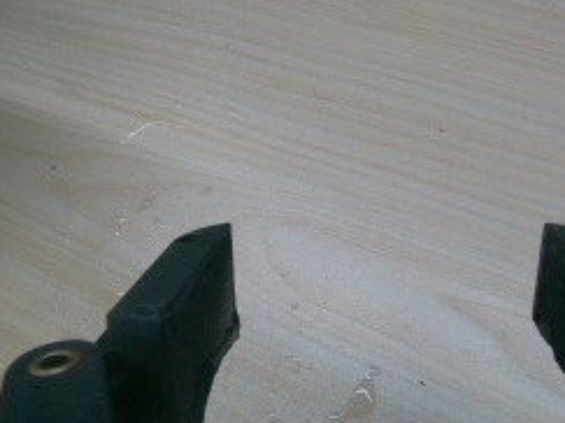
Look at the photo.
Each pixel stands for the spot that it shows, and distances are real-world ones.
[request] Point 15,117 is how far from point 205,338?
[reply] 20.2 cm
[request] Where along the depth axis is point 354,331, counting from the camera?
[reply] 16.3 cm
[request] Please tell me the depth of point 15,117 as seen from the camera.
[reply] 24.2 cm
[request] Are the camera and point 391,24 separated by more than 40 cm? Answer yes or no.
[reply] no
